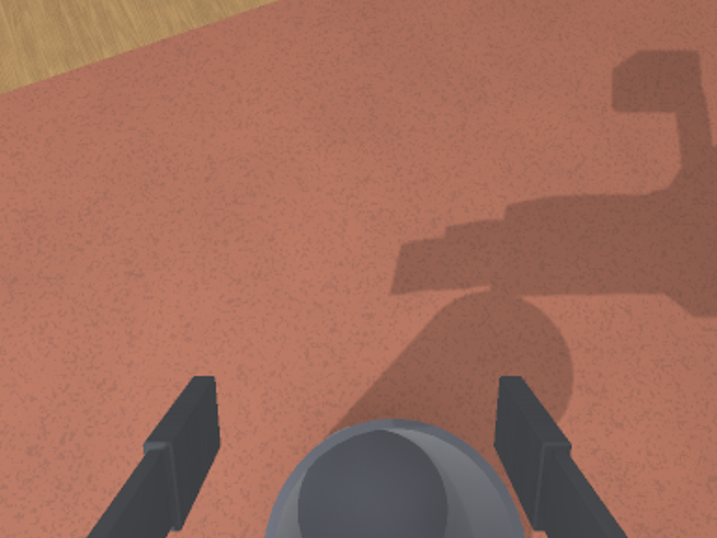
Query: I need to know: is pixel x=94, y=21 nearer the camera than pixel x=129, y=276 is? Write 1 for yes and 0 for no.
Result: 0
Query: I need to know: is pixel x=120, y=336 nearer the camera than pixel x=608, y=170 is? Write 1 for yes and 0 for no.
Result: 1
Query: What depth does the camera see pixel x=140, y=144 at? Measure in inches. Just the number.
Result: 11.1
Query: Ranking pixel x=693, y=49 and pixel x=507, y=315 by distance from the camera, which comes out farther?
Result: pixel x=693, y=49
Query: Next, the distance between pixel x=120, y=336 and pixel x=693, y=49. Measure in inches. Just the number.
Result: 15.0
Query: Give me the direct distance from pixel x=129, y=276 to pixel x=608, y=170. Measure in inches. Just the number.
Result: 10.7
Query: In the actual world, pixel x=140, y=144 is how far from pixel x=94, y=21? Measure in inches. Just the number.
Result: 47.6
